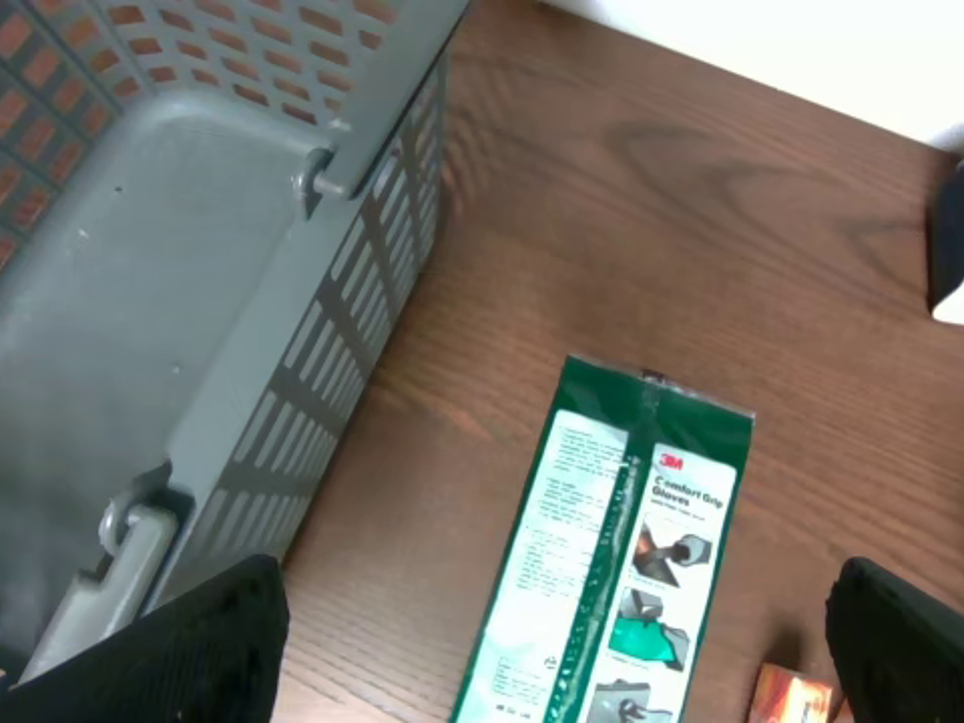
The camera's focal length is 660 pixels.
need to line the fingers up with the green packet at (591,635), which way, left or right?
The side of the gripper that the green packet at (591,635) is on is the right.
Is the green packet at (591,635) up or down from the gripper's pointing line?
In the gripper's own frame, the vertical direction toward the green packet at (591,635) is down.
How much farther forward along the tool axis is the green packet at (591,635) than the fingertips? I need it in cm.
Along the tool axis, the green packet at (591,635) sits beyond the tool tip by 21.7 cm.
